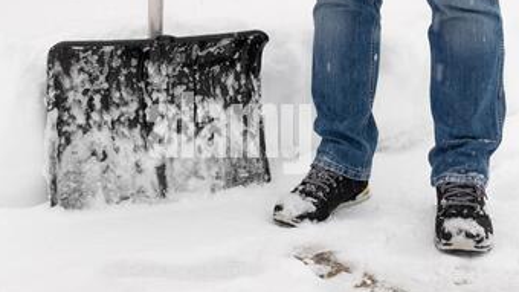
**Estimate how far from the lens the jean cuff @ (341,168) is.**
10.7 ft

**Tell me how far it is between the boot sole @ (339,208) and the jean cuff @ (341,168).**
0.4 ft

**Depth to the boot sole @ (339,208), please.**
10.8 ft

